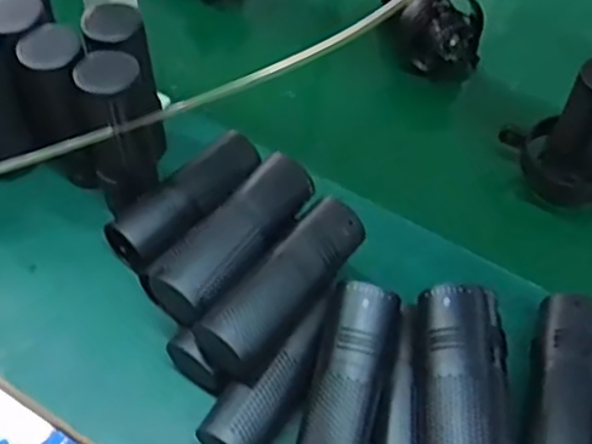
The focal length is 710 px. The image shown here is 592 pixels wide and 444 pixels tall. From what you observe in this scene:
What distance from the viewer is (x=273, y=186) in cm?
60.5

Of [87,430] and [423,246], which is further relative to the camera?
[423,246]

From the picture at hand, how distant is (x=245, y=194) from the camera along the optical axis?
1.976 feet

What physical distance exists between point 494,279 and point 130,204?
353 millimetres

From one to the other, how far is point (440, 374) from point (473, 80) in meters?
0.452

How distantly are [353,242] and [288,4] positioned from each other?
1.657 feet

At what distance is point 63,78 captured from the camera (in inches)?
23.47

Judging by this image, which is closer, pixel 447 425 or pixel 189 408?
pixel 447 425

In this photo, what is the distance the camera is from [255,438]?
0.537m

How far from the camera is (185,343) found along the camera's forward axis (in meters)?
0.572

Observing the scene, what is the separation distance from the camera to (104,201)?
0.703 m

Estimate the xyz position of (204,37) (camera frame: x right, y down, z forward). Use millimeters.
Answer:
(-124, -250, 954)

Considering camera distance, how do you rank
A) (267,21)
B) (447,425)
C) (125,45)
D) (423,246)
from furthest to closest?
(267,21), (423,246), (125,45), (447,425)

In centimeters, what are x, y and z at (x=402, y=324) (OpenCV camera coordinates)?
(8.9, 8.6, 59.9)

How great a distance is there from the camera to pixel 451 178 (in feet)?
3.334

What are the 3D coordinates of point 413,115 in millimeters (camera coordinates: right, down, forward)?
(168, -152, 1021)

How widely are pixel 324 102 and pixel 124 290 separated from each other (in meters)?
0.708

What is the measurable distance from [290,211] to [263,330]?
0.119 metres

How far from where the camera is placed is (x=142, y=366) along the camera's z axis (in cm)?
60.3

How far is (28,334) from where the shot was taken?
0.604m

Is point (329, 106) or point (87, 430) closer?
point (87, 430)

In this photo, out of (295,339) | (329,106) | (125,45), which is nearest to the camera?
(295,339)

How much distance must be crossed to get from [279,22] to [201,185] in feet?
1.393
